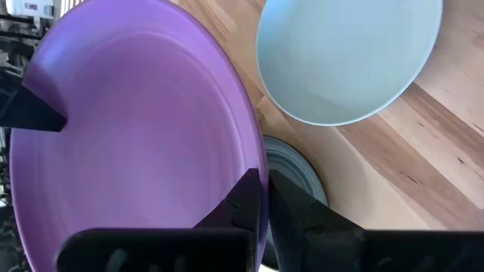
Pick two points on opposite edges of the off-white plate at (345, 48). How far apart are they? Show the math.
True span: about 18.7 cm
Edges: (258, 62), (424, 62)
Span in the image = 424 - 258 = 166 px
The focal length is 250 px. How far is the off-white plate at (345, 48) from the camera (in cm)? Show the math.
Depth = focal length * true span / span in the image = 250 * 18.7 / 166 = 28.2 cm
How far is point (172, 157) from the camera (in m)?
0.14
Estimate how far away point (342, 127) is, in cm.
28.9
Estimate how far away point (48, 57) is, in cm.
15.6
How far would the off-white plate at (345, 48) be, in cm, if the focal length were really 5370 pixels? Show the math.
Depth = focal length * true span / span in the image = 5370 * 18.7 / 166 = 604.9 cm
